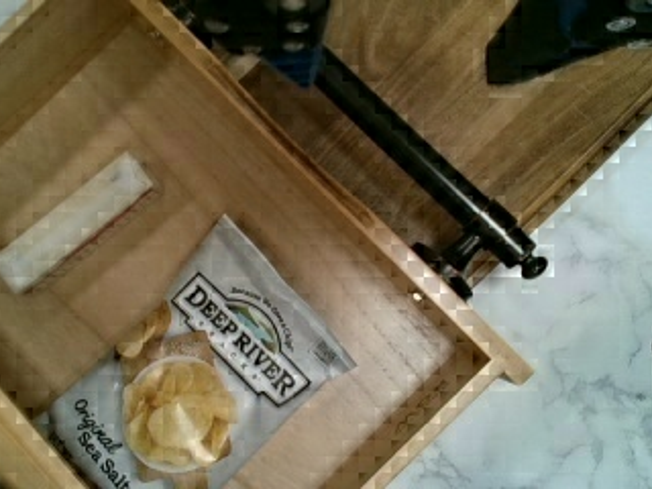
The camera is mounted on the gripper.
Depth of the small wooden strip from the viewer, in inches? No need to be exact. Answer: approx. 16 inches
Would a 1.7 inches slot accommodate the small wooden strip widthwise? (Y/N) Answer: Y
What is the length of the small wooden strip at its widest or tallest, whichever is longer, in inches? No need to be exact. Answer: approx. 5 inches
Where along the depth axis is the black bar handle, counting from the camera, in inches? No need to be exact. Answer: approx. 15 inches
